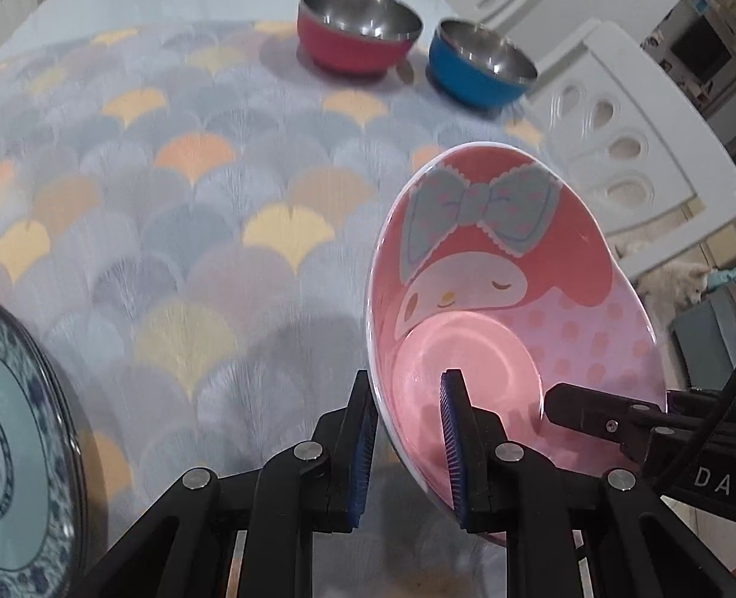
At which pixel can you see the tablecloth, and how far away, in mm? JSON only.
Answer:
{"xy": [159, 220], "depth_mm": 191}

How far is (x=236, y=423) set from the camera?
6.39 inches

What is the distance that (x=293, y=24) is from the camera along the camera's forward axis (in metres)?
0.31

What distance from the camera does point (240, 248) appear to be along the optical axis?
199 millimetres

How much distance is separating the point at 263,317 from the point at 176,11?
397mm

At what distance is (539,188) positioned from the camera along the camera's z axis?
13.2cm

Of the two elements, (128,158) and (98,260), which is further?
(128,158)

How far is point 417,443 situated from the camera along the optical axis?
0.462ft

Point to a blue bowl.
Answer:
(480, 65)

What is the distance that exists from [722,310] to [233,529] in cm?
186.0

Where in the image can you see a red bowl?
(358, 30)

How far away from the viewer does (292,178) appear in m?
0.23

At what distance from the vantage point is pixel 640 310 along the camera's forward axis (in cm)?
13.0

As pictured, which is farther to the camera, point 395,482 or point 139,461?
point 395,482

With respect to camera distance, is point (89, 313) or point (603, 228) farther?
point (603, 228)

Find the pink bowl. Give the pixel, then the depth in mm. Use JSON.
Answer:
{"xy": [507, 295], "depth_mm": 165}

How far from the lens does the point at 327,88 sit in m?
0.28

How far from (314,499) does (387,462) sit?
11.3cm

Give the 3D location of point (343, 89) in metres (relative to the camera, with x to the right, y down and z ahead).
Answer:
(-0.025, -0.181, 0.284)

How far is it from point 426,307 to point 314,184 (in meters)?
0.12

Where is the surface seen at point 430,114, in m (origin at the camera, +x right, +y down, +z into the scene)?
(0.054, -0.167, 0.301)
